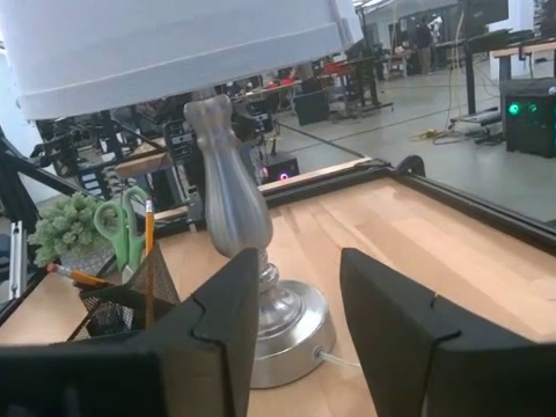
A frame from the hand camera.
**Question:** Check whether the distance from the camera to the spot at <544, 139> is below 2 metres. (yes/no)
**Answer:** No

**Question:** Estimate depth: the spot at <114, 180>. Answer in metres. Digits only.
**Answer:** 1.89

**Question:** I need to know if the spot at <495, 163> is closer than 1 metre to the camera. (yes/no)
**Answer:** No

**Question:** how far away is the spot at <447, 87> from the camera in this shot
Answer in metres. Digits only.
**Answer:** 4.20

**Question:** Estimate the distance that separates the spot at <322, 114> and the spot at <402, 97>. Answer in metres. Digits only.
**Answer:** 0.98

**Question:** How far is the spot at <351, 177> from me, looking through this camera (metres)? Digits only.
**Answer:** 0.80

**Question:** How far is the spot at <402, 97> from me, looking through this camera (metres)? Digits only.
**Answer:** 4.57

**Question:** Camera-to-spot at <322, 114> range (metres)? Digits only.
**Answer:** 4.63

